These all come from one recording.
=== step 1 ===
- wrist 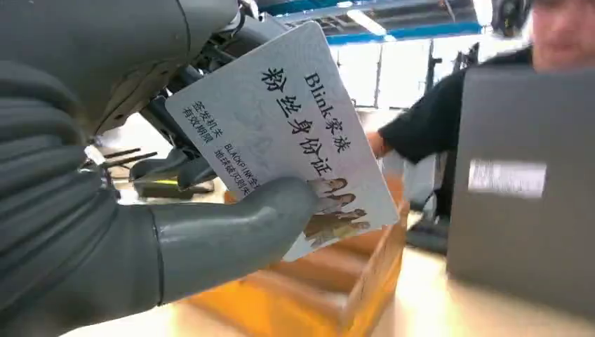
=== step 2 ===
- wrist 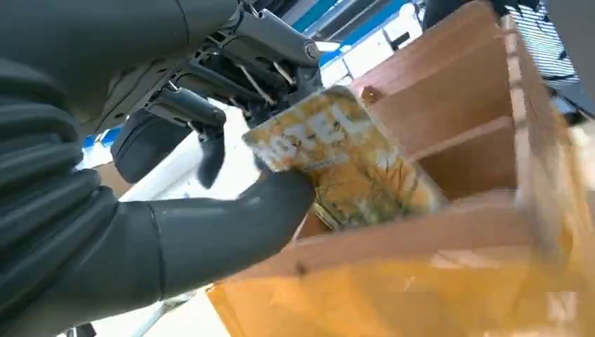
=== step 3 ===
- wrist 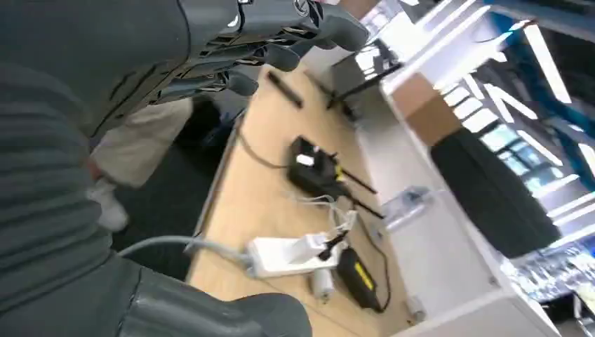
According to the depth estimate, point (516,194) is five hundred sixty-four millimetres from the camera.
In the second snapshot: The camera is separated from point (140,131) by six hundred thirty-two millimetres.
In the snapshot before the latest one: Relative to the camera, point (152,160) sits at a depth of six hundred sixty-seven millimetres.
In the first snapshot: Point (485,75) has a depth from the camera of three hundred twenty-five millimetres.
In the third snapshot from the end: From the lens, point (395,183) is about three hundred thirty-eight millimetres away.
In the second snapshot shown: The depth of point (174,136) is six hundred thirty-seven millimetres.
